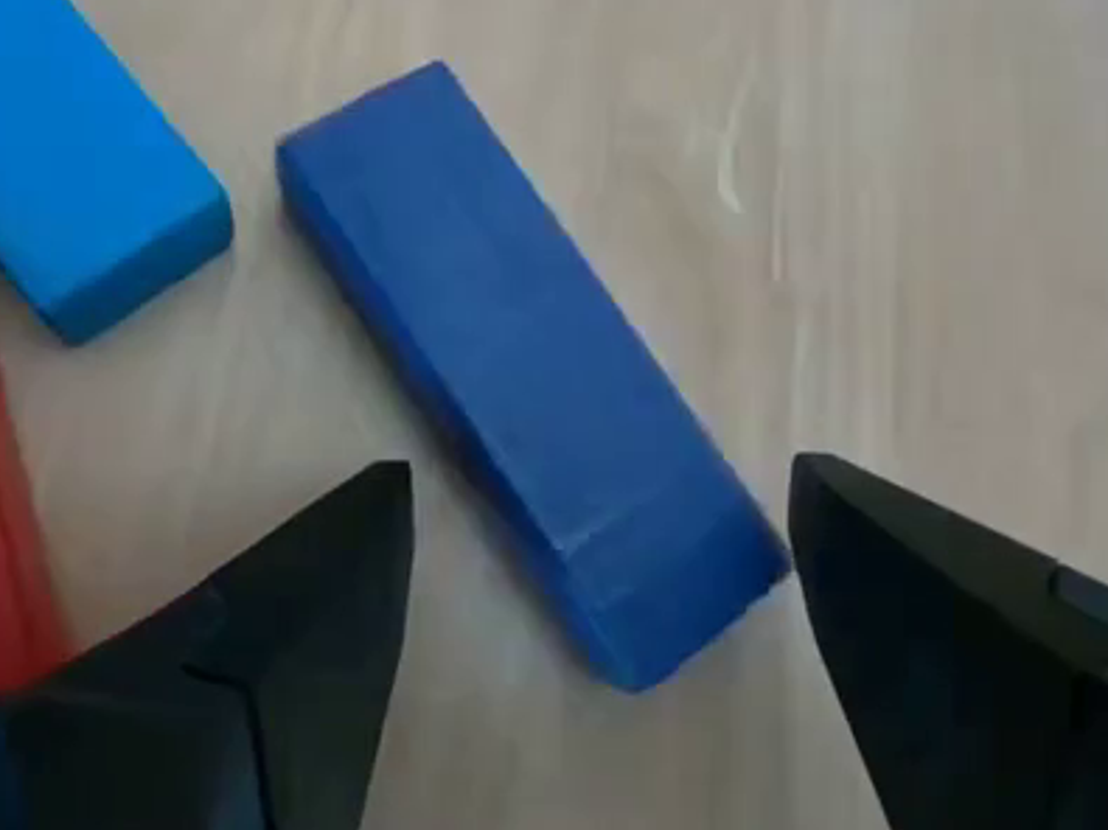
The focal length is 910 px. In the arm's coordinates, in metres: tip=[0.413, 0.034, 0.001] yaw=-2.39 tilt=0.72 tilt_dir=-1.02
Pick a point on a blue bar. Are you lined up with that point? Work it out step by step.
Blue bar: at (71, 180)
Where the gripper would land if lowered straight down: (590, 495)
Gap right in the image ≈ -0.060 m
Gap up in the image ≈ 0.031 m
Image right, in the arm's axes = (cos(yaw), sin(yaw)) = (cos(-2.39), sin(-2.39)) = (-0.731, -0.683)
Image up, in the arm's axes = (-sin(yaw), cos(yaw)) = (0.683, -0.731)
Move = gap right · image right + gap up · image up = -0.060 · (-0.731, -0.683) + 0.031 · (0.683, -0.731) = (0.065, 0.018) m
Goal = tip + move = (0.413, 0.034) + (0.065, 0.018) = (0.478, 0.052) m
Length of the move = √(0.065² + 0.018²) = 0.067 m
Lined up (within 0.02 m)? 0.067 ≥ 0.02, so no
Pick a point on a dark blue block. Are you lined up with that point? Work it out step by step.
Dark blue block: at (528, 365)
Where the gripper would land if lowered straight down: (590, 495)
Gap right in the image ≈ -0.010 m
Gap up in the image ≈ 0.013 m
Image right, in the arm's axes = (cos(yaw), sin(yaw)) = (cos(-2.39), sin(-2.39)) = (-0.731, -0.683)
Image up, in the arm's axes = (-sin(yaw), cos(yaw)) = (0.683, -0.731)
Move = gap right · image right + gap up · image up = -0.010 · (-0.731, -0.683) + 0.013 · (0.683, -0.731) = (0.016, -0.003) m
Goal = tip + move = (0.413, 0.034) + (0.016, -0.003) = (0.429, 0.031) m
Length of the move = √(0.016² + (-0.003)²) = 0.016 m
Lined up (within 0.02 m)? 0.016 < 0.02, so yes
